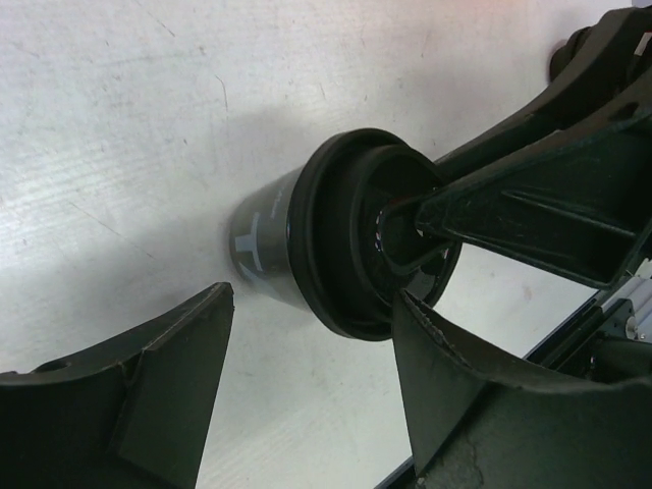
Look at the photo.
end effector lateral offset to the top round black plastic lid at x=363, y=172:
1.8 cm right
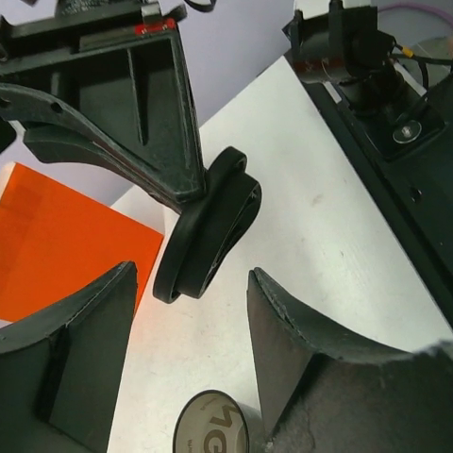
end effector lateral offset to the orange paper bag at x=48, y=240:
22.3 cm left
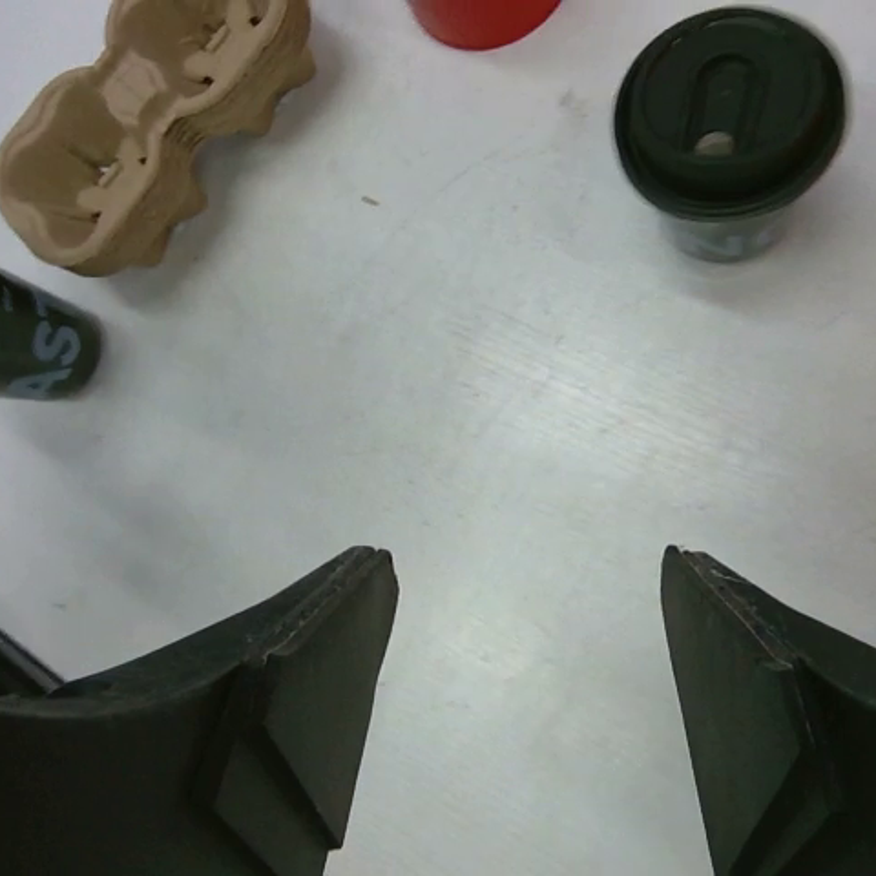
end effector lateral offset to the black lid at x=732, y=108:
8.1 cm right
